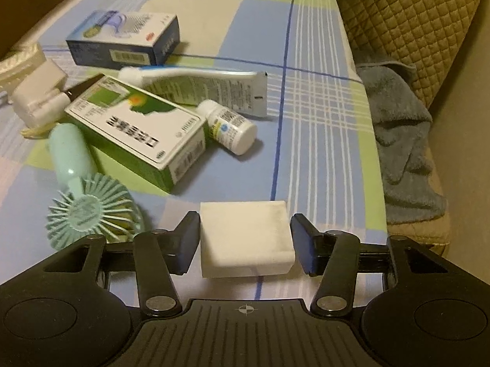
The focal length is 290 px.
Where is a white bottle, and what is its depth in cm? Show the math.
Position in the image: (231, 126)
Edge pixels: (195, 109), (253, 144)
Span in the image = sqrt((253 - 195)^2 + (144 - 109)^2) = 68 px
Actual span: about 5.3 cm
Depth = focal length * actual span / span in the image = 290 * 5.3 / 68 = 22.6 cm
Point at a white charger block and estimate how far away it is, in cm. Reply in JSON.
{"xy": [246, 242], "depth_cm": 13.4}
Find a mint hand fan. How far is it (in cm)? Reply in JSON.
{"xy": [86, 196], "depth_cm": 16.4}
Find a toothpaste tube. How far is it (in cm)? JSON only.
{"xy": [207, 87], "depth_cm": 24.2}
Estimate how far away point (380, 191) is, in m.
0.222
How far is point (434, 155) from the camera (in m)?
0.794
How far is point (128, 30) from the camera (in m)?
0.278
